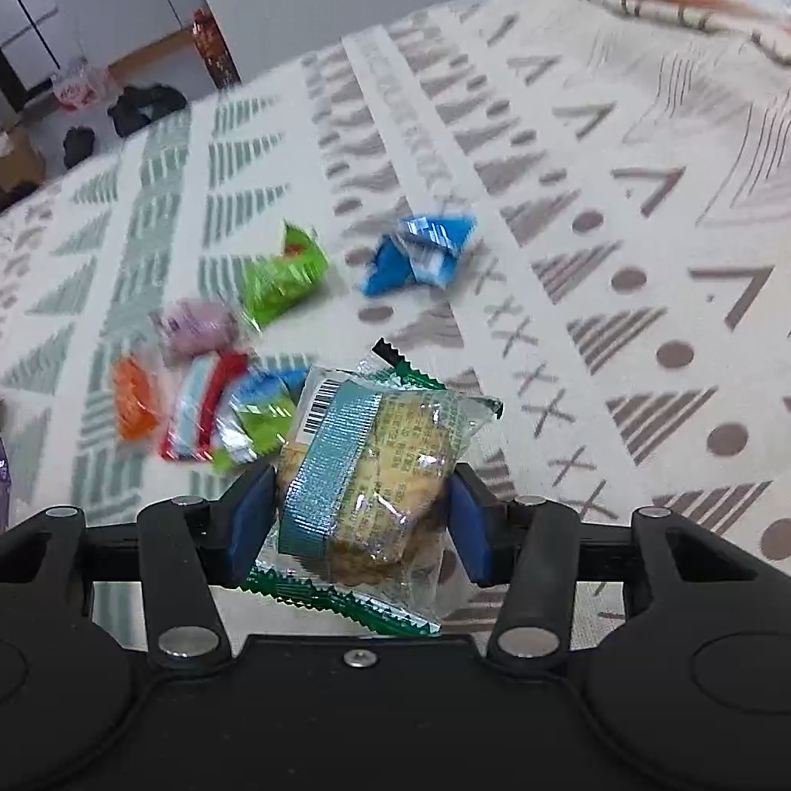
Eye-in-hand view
1. How much is the distance from the cardboard box at 18,161 to the green snack pack at 276,284? Roughly is fine. Tell me briefly.
About 197 cm, straight-line.
2. Pick the farther one: the cardboard box at 18,161 or the green snack pack at 276,284. Tell me briefly.
the cardboard box
3. From the image, estimate how long the green snack pack at 276,284 really is. Roughly is fine. Answer in a sentence.
I'd put the green snack pack at 276,284 at 6 cm.
